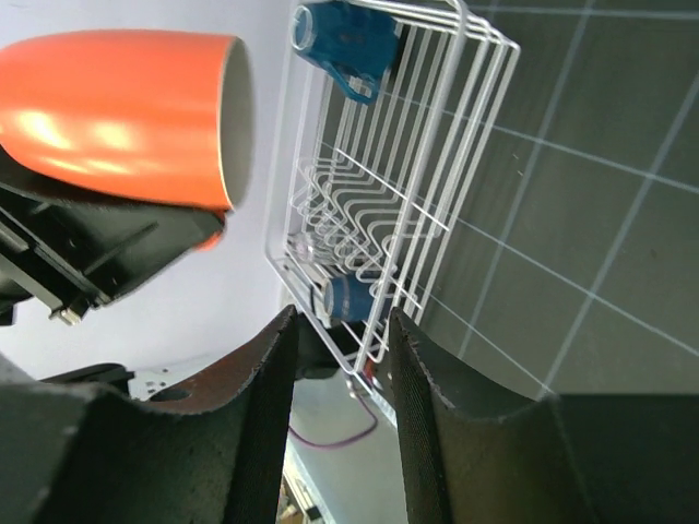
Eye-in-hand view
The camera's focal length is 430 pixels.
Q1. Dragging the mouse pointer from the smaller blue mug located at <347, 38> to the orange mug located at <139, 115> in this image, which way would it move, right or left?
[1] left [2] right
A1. [1]

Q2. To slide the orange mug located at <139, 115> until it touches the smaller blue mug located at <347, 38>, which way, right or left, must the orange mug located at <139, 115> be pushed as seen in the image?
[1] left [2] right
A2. [2]

